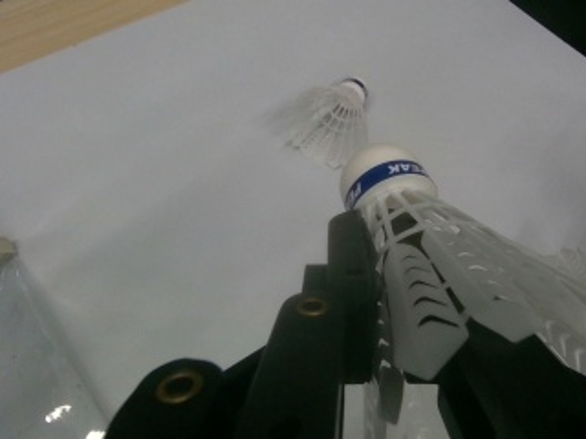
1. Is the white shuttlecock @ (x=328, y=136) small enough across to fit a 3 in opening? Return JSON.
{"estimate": true}
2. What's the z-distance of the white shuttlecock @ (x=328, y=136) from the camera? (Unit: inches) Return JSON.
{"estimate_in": 12.6}
